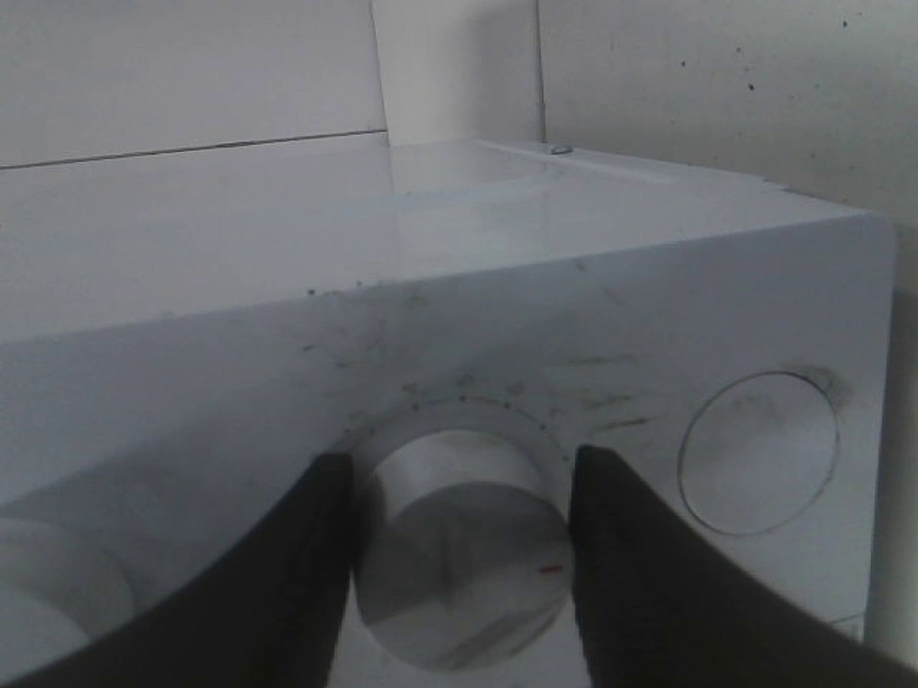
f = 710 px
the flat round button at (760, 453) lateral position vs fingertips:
60 mm to the right
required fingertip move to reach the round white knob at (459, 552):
0 mm to the left, then 3 mm down, then 9 mm back
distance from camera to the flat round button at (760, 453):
142 mm
